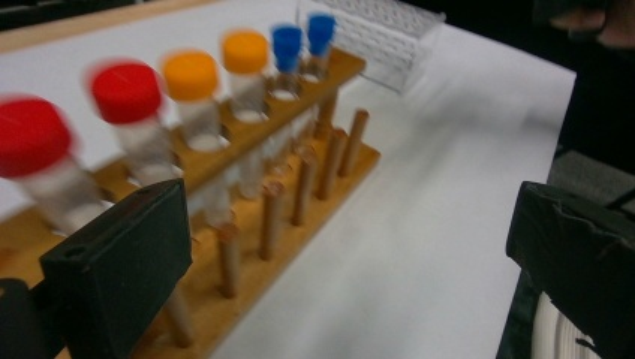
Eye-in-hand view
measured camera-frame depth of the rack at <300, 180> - 7.1 inches
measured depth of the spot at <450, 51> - 18.9 inches
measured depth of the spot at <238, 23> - 17.9 inches
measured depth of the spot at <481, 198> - 10.8 inches
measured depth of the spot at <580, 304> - 2.6 inches
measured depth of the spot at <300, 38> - 6.4 inches
